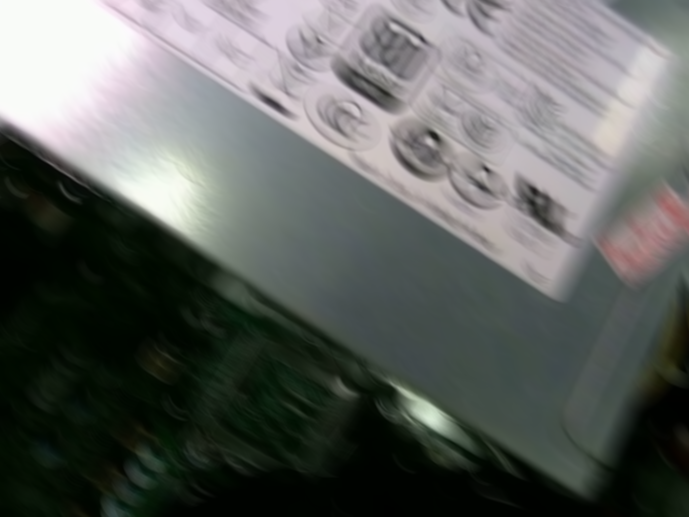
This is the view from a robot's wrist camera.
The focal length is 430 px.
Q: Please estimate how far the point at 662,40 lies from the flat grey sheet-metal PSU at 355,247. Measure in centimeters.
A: 5.5 cm
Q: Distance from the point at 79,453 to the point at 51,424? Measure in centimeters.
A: 1.6 cm
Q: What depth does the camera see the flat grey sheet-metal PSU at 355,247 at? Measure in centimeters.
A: 5.2 cm
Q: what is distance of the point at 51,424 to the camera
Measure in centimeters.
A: 17.1 cm
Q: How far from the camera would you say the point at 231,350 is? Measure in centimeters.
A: 18.5 cm
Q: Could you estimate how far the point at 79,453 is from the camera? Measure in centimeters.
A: 17.1 cm
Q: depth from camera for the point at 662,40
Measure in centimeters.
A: 6.2 cm
